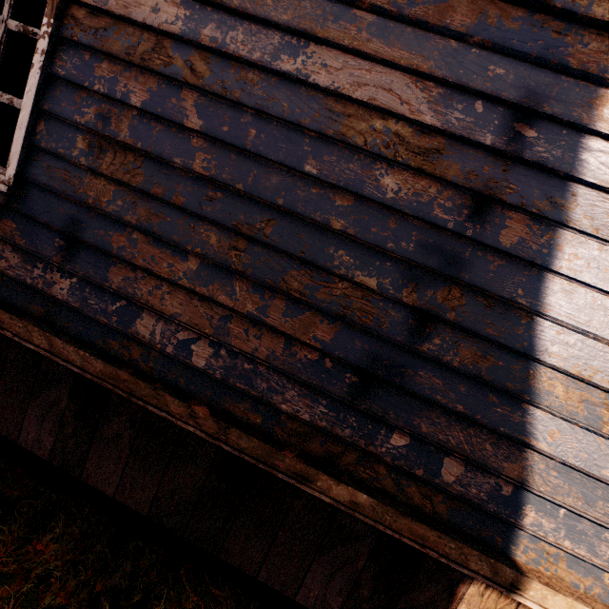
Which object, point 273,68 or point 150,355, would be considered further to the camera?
point 150,355

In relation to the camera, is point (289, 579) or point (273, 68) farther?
point (289, 579)

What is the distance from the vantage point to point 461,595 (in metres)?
1.83

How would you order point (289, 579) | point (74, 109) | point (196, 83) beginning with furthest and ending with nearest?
1. point (289, 579)
2. point (74, 109)
3. point (196, 83)

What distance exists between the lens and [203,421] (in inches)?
69.6

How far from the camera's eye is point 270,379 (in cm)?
179

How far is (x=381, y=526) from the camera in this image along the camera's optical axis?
65.1 inches

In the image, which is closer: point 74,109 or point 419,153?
point 419,153

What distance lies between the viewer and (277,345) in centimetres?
176

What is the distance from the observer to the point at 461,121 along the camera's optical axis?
4.92 feet

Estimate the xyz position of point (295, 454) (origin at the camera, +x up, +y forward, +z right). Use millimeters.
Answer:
(-855, 1737, -52)

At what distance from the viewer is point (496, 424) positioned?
160cm

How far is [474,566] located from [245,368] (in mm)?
1597

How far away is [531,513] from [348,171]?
206 cm

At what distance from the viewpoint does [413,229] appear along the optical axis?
5.22 feet

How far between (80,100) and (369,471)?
9.09 ft

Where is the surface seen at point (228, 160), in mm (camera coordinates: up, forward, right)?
(810, 1710, -425)

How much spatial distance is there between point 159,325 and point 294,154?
1282mm

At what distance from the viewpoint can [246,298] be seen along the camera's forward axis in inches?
69.4

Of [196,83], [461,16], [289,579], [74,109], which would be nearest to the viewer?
[461,16]

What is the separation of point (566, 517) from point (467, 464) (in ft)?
1.80

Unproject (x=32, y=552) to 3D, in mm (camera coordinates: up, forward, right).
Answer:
(-1479, 1817, -1621)

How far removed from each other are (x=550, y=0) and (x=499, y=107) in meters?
0.47
